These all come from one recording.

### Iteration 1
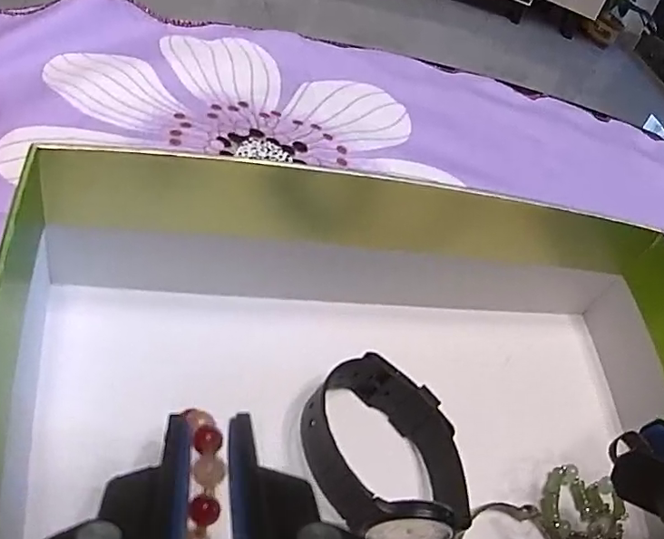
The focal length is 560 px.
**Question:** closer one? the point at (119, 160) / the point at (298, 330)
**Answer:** The point at (119, 160).


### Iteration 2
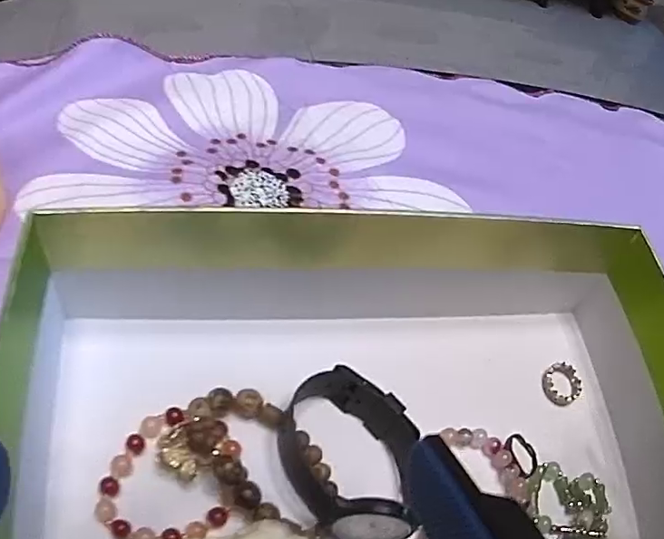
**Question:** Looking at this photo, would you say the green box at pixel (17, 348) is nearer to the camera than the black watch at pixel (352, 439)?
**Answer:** Yes.

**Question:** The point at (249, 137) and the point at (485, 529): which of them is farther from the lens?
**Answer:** The point at (249, 137).

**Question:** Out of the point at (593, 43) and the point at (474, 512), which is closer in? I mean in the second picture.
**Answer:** The point at (474, 512).

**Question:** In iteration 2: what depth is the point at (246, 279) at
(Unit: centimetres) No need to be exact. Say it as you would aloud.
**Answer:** Twenty-three centimetres.

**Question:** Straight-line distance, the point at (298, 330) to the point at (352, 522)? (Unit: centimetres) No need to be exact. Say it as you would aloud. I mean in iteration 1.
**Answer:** Eight centimetres.

